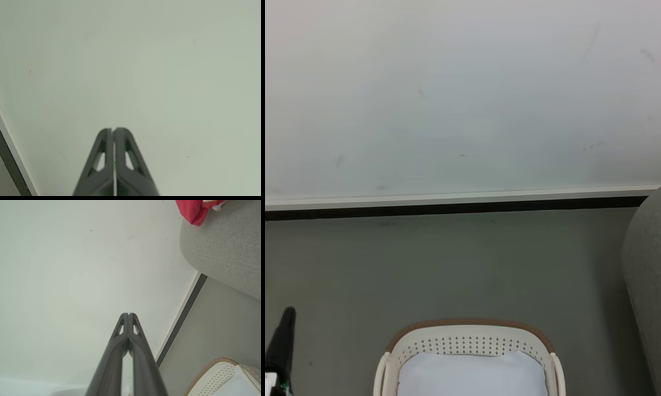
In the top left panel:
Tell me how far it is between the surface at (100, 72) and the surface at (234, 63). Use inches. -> That's roughly 12.9 inches.
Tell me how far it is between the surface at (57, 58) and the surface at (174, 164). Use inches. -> That's roughly 18.6 inches.
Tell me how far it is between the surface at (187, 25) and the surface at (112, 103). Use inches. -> That's roughly 10.7 inches.
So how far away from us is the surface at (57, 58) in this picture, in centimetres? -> Looks like 65.7 centimetres.
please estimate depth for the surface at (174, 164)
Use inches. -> The depth is 32.2 inches.
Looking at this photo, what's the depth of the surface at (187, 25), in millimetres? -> It's roughly 618 millimetres from the lens.
